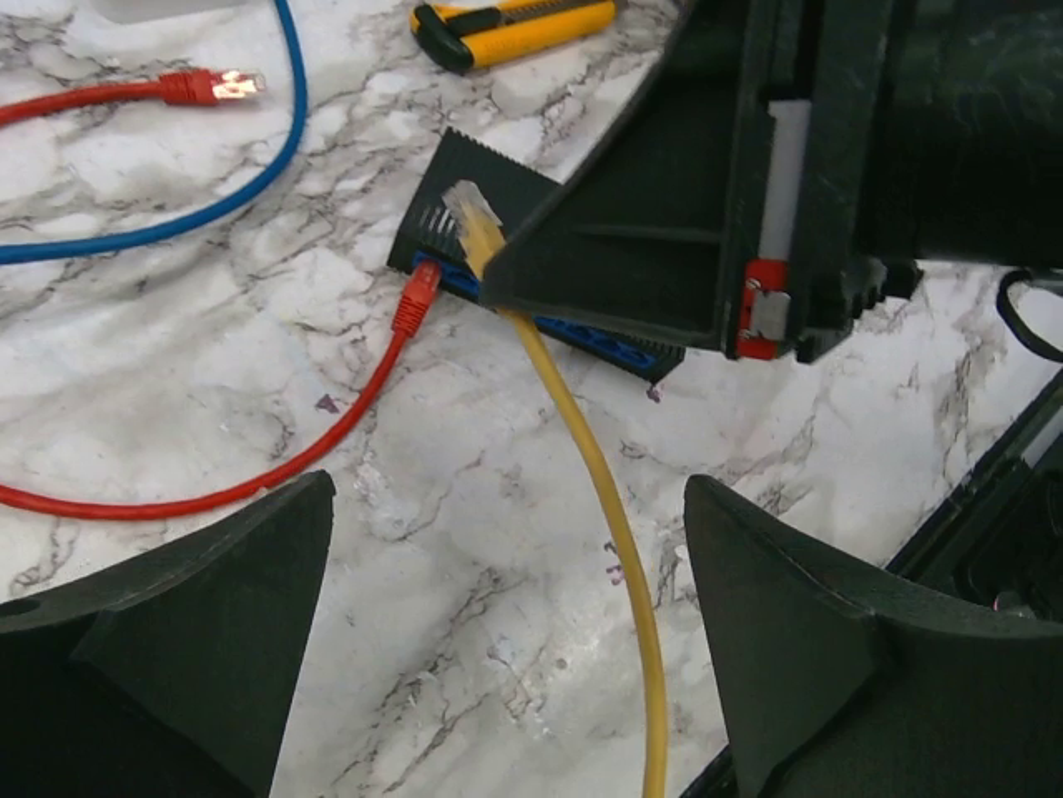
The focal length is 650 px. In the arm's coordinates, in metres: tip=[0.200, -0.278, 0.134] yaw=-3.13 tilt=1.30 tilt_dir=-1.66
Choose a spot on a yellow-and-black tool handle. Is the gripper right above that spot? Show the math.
Yellow-and-black tool handle: pixel (462, 40)
Going straight down, the gripper lands at: (413, 571)
Offset right in the image ≈ -0.001 m
Offset up in the image ≈ 0.264 m
Image right, in the arm's axes = (cos(yaw), sin(yaw)) = (cos(-3.13), sin(-3.13)) = (-1.000, -0.012)
Image up, in the arm's axes = (-sin(yaw), cos(yaw)) = (0.012, -1.000)
Move = offset right * image right + offset up * image up = -0.001 * (-1.000, -0.012) + 0.264 * (0.012, -1.000) = (0.004, -0.264) m
Target = tip + move = (0.200, -0.278) + (0.004, -0.264) = (0.204, -0.542) m
Distance to move = sqrt(0.004^2 + (-0.264)^2) = 0.264 m
Lined up (within 0.02 m)? 0.264 >= 0.02, so no
